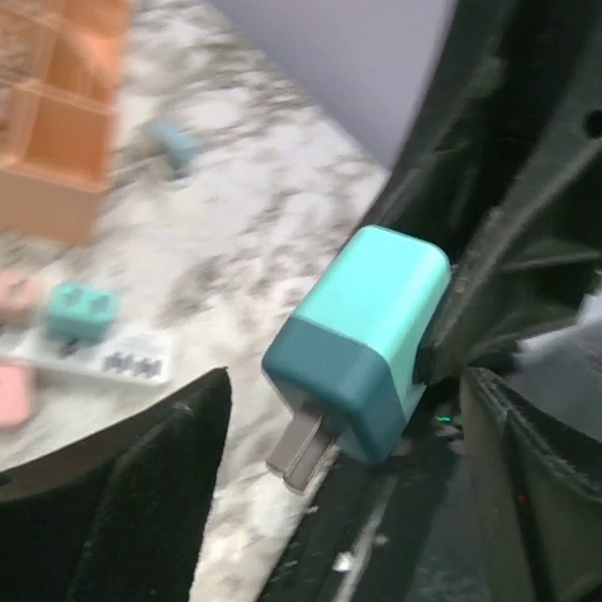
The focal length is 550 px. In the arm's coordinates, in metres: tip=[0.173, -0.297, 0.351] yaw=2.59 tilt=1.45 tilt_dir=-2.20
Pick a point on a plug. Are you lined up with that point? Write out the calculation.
Plug: at (339, 358)
Where the gripper would land, going straight down: (345, 379)
Offset right in the picture: about -0.016 m
Offset up in the picture: about -0.007 m (as if seen from straight overhead; perspective puts the point's pixel above the landing spot)
Picture right, in the arm's axes = (cos(yaw), sin(yaw)) = (cos(2.59), sin(2.59)) = (-0.852, 0.524)
Picture up, in the arm's axes = (-sin(yaw), cos(yaw)) = (-0.524, -0.852)
Move = offset right * picture right + offset up * picture up = -0.016 * (-0.852, 0.524) + (-0.007) * (-0.524, -0.852) = (0.017, -0.002) m
Target = tip + move = (0.173, -0.297) + (0.017, -0.002) = (0.190, -0.299) m
Distance to move = sqrt(0.017^2 + (-0.002)^2) = 0.017 m
Lined up (within 0.02 m)? 0.017 < 0.02, so yes
